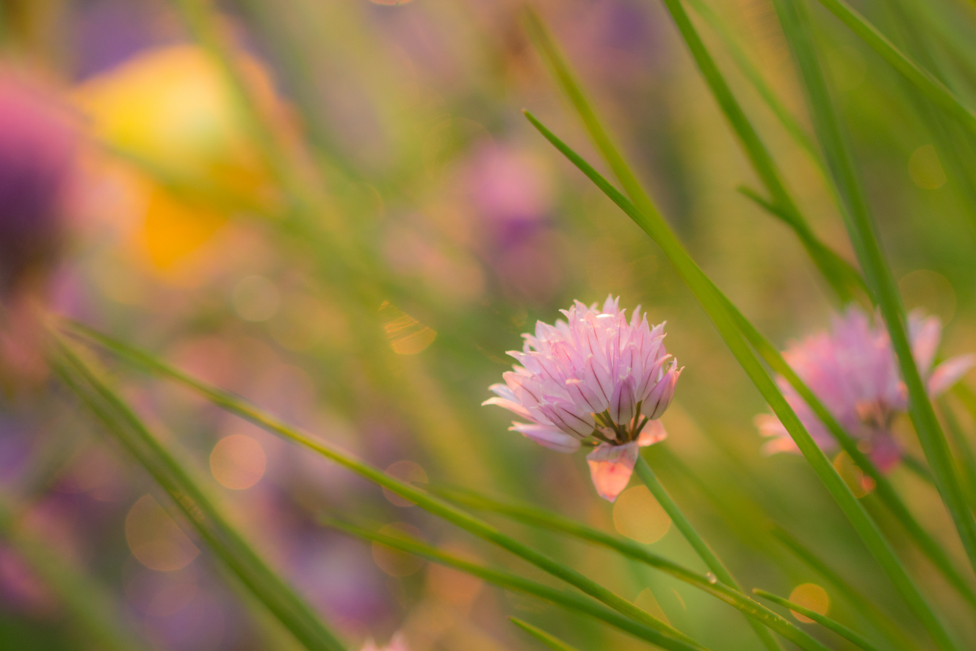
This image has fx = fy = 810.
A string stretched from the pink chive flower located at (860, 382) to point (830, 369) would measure 0.2 inches.
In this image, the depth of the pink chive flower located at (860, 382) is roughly 4.9 inches.
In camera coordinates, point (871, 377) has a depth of 4.9 inches.
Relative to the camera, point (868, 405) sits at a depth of 4.9 inches.
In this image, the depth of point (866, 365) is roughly 4.9 inches.
